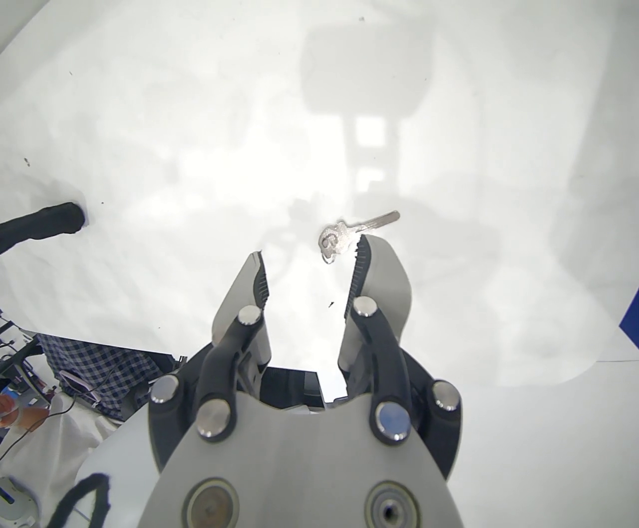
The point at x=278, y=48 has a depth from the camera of 136 mm.
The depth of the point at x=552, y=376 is 203 mm.
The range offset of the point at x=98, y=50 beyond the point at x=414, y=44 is 38 mm.
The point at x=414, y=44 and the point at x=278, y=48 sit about 78 mm from each other.
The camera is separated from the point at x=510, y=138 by 129 mm.
